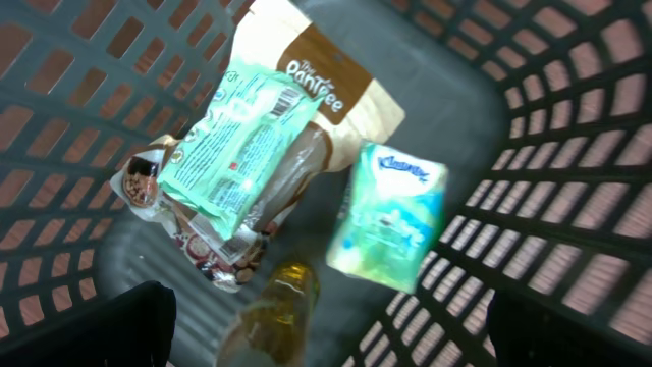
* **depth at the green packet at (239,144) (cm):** 23.8
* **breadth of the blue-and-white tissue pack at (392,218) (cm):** 5.5
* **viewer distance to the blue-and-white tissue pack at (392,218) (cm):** 17.6
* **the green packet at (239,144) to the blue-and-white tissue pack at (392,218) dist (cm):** 12.5
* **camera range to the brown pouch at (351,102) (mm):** 263
